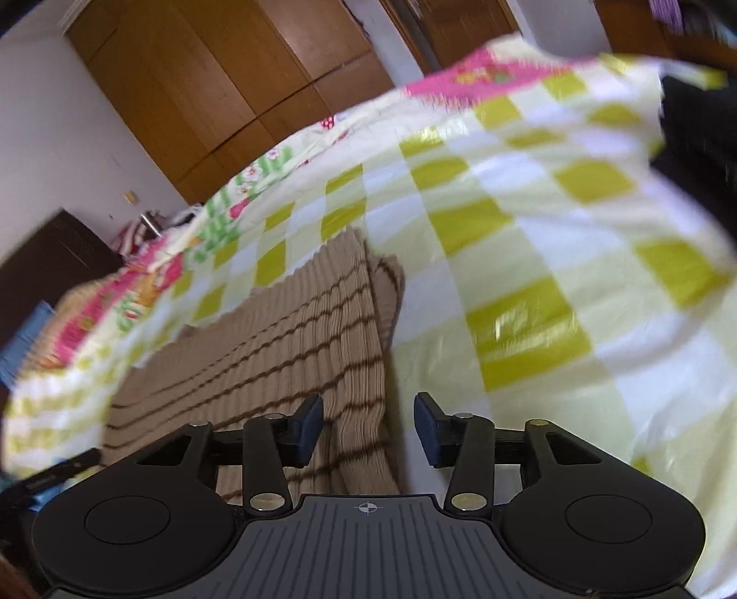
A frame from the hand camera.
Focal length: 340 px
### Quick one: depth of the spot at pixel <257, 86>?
The depth is 166.1 cm.

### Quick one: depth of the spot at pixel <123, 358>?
The depth is 52.2 cm.

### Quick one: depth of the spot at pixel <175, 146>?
The depth is 186.3 cm.

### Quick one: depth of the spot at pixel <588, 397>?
The depth is 12.1 cm.

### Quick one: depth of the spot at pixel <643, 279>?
The depth is 13.6 cm.

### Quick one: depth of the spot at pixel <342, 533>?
The depth is 5.0 cm.

